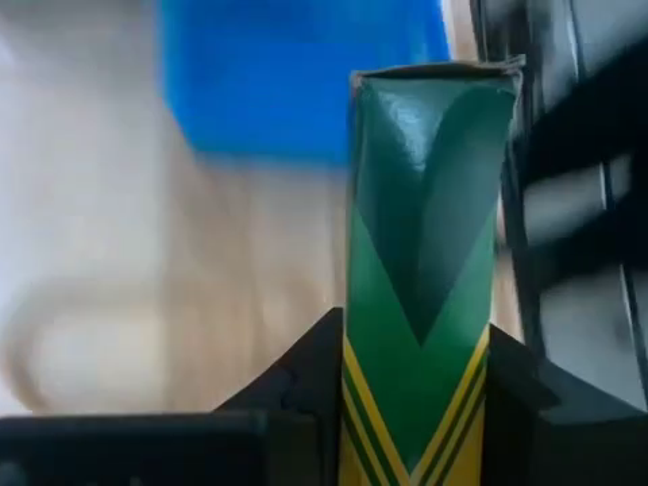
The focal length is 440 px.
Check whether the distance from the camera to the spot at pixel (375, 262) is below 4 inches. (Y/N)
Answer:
Y
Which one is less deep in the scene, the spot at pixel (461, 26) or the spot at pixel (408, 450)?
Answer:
It looks like the spot at pixel (408, 450) is nearer.
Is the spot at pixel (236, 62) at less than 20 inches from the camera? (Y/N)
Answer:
Y
